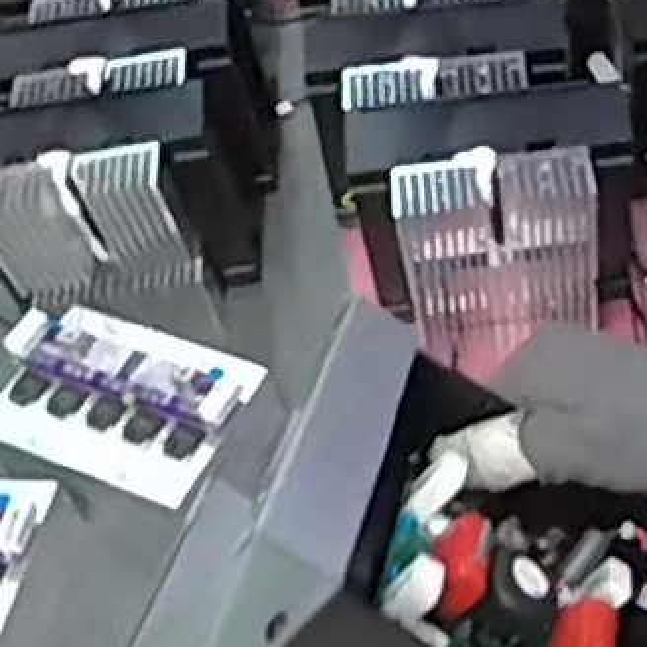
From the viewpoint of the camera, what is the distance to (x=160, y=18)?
654 millimetres

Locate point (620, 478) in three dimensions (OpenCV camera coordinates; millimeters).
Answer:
(109, 57, 433)

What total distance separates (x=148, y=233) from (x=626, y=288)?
0.250m

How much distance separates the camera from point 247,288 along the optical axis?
27.09 inches

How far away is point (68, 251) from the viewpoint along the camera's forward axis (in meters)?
0.618

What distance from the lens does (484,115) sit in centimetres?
54.7

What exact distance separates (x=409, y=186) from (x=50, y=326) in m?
0.204

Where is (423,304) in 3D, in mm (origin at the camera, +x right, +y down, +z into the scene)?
(49, -9, 590)

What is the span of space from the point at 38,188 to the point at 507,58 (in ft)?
0.783

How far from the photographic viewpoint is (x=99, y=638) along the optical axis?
0.569 m

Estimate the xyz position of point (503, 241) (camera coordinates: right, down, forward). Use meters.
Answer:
(0.087, -0.039, 0.567)

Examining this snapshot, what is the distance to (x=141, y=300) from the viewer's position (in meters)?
0.642

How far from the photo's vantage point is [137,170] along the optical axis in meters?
0.594

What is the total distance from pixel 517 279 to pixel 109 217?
8.02 inches

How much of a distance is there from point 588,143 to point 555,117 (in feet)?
0.068

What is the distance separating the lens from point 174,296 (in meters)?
0.647

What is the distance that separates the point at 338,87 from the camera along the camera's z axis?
585 millimetres

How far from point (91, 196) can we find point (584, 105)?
24.4 cm
